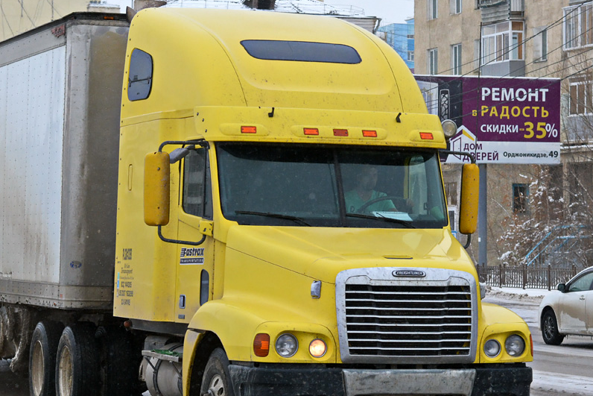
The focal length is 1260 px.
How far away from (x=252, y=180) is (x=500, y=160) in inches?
1390

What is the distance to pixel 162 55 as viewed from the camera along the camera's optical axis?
10.7 meters

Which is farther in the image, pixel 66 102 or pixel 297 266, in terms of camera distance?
pixel 66 102

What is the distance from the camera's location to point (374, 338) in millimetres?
8642

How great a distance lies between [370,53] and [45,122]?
3652 millimetres

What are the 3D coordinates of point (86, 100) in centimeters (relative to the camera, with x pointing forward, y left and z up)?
(1197, 200, 93)

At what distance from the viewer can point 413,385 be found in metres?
8.67

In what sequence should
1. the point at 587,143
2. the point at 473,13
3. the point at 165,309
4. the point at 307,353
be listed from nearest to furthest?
1. the point at 307,353
2. the point at 165,309
3. the point at 587,143
4. the point at 473,13

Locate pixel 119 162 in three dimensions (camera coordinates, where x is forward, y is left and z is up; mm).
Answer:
(11605, 1632, 330)

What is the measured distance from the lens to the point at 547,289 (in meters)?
41.8

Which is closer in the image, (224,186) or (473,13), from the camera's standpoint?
(224,186)

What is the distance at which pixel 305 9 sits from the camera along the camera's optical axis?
51.9 m

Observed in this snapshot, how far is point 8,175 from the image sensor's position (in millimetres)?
13477

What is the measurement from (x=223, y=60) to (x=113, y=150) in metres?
2.37

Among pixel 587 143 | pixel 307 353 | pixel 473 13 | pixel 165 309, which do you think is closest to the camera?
pixel 307 353

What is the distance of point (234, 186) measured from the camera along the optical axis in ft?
31.5

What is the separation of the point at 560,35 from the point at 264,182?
48306mm

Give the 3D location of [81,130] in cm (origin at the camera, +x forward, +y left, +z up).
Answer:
(1193, 204, 64)

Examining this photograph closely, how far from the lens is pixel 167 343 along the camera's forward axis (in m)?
10.6

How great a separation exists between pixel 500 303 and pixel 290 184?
29485 millimetres

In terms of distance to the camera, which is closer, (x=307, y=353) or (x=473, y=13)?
(x=307, y=353)

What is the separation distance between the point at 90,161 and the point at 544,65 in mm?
47231

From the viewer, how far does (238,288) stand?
934cm
